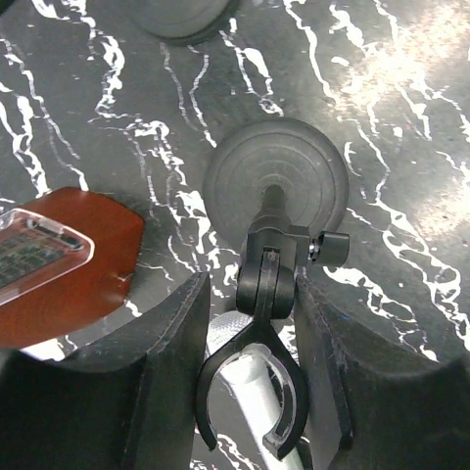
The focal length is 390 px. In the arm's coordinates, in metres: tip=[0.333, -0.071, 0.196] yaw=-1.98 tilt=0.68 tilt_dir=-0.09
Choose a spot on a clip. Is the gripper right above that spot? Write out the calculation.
Clip: pixel (266, 285)
Where the gripper would land: (251, 284)
Offset right in the image ≈ 0.008 m
Offset up in the image ≈ 0.004 m
Image right, in the arm's axes = (cos(yaw), sin(yaw)) = (cos(-1.98), sin(-1.98)) = (-0.398, -0.917)
Image up, in the arm's axes = (-sin(yaw), cos(yaw)) = (0.917, -0.398)
Move = offset right × image right + offset up × image up = 0.008 × (-0.398, -0.917) + 0.004 × (0.917, -0.398) = (0.000, -0.009) m
New position = tip + move = (0.333, -0.071) + (0.000, -0.009) = (0.333, -0.080) m
Length of the move = √(0.000² + (-0.009)²) = 0.009 m
Lined up (within 0.02 m)? 0.009 < 0.02, so yes
